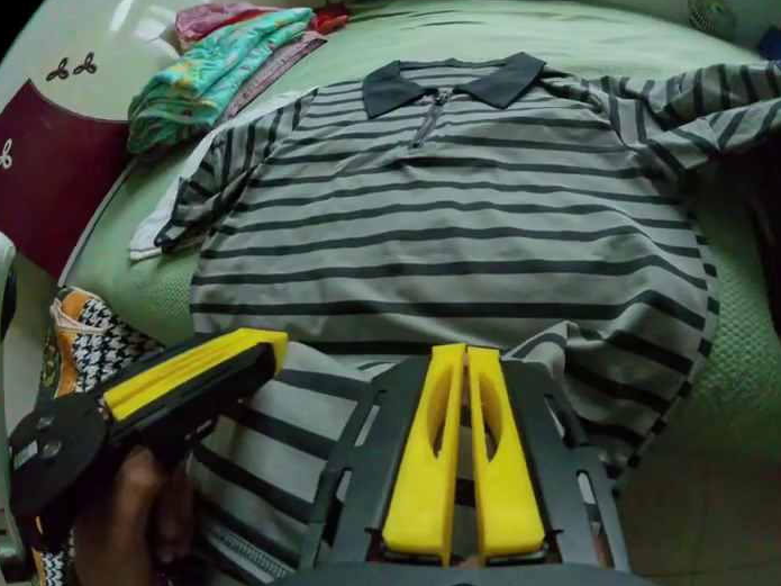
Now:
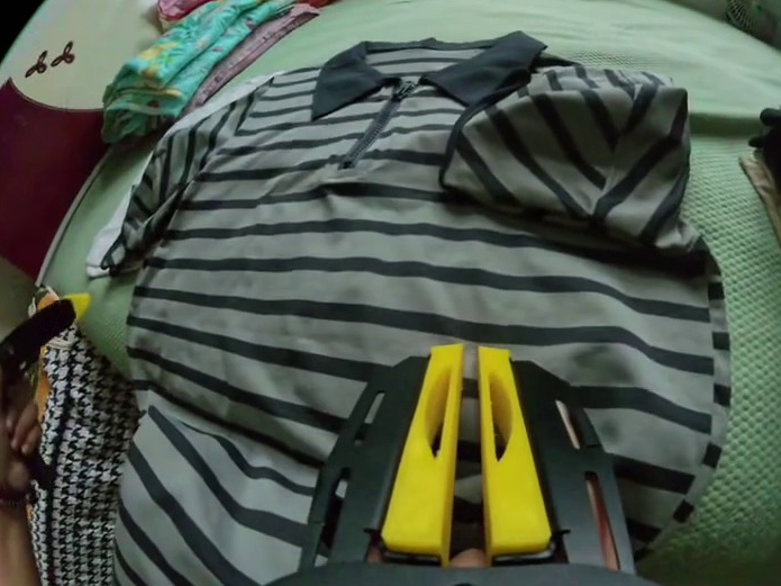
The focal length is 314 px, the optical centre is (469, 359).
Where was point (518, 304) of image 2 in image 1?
[564, 222]
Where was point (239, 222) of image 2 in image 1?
[317, 191]
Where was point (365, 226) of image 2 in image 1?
[442, 184]
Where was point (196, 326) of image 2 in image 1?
[279, 271]
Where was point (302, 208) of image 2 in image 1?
[382, 176]
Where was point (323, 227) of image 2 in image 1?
[405, 187]
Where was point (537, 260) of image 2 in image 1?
[570, 199]
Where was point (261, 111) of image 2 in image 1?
[315, 113]
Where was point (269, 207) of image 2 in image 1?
[346, 179]
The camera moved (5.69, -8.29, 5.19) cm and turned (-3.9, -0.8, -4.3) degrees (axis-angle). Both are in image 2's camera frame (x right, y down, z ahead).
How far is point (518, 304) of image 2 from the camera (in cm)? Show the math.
Same point in image 1: (564, 222)
Lens distortion: too large to triangulate
Depth ≈ 15.7 cm
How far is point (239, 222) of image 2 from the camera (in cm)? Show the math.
Same point in image 1: (317, 191)
Lens distortion: too large to triangulate
Depth ≈ 20.8 cm
